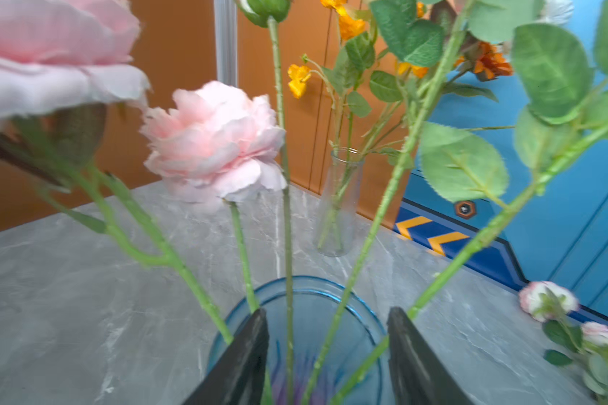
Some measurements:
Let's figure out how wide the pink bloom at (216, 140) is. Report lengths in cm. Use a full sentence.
The estimated width of the pink bloom at (216, 140) is 6.4 cm.
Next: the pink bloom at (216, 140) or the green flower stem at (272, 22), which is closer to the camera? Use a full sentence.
Comparing the pink bloom at (216, 140) and the green flower stem at (272, 22), the smaller distance from the camera belongs to the pink bloom.
